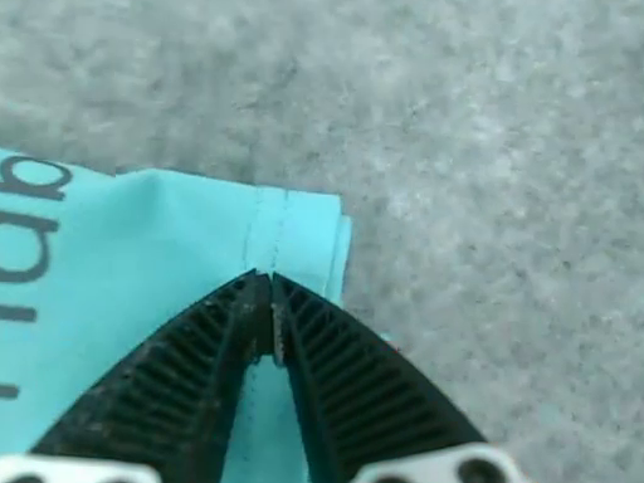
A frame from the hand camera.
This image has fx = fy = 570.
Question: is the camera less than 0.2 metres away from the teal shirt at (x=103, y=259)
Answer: yes

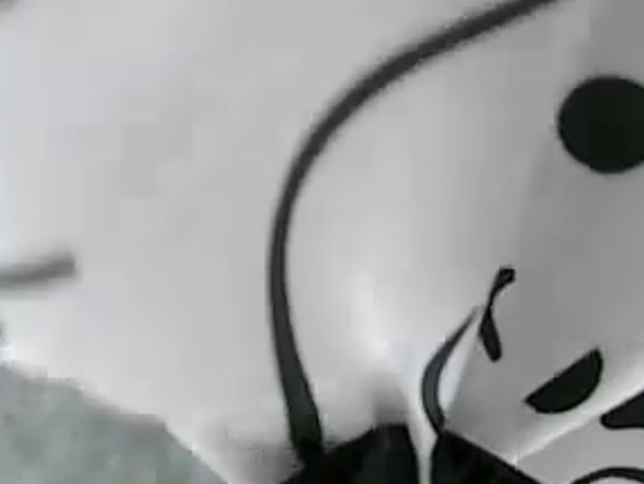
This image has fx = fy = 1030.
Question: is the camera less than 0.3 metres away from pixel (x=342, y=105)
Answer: yes

